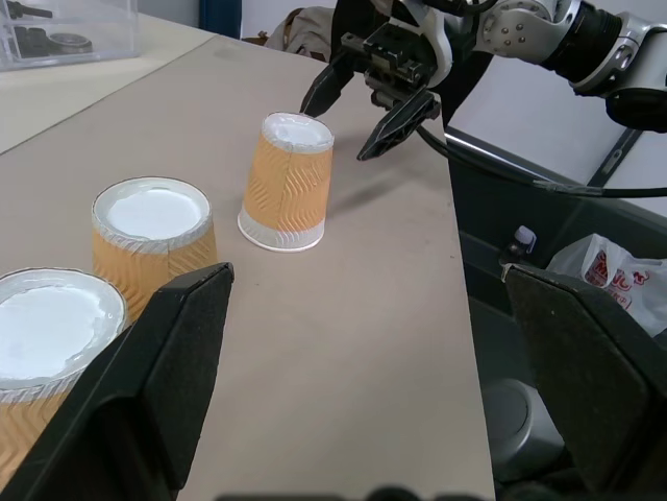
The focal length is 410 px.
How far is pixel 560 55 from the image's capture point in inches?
14.01

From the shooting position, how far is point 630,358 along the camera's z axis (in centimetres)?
6.3

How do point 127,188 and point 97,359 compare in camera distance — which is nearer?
point 97,359

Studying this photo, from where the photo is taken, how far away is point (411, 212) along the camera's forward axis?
43.6 centimetres

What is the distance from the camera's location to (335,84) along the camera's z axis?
37.0cm

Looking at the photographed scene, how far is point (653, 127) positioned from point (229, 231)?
380mm

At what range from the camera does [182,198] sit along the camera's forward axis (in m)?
0.226

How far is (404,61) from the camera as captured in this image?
0.331m

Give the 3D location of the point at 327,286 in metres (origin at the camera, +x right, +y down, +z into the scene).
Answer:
(-0.003, 0.028, 0.329)

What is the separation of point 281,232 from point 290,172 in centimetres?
5.5

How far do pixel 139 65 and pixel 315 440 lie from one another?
1.886 ft

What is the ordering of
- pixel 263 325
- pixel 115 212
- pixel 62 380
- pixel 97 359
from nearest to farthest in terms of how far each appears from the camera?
1. pixel 97 359
2. pixel 62 380
3. pixel 115 212
4. pixel 263 325

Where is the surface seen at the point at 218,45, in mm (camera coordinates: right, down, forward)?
(-195, -356, 702)

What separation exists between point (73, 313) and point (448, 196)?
1.347 feet

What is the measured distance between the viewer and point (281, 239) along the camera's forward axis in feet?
1.120

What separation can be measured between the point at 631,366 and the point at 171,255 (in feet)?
0.618

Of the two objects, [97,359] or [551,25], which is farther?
[551,25]

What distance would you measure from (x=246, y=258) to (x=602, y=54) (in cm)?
34.7

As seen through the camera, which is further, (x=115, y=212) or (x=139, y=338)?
(x=115, y=212)

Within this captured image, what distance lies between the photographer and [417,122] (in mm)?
338

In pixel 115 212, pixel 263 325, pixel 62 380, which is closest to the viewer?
pixel 62 380

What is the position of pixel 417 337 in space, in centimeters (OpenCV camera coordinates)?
(6.5, 6.5, 31.1)

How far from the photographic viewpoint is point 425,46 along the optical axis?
1.092 feet
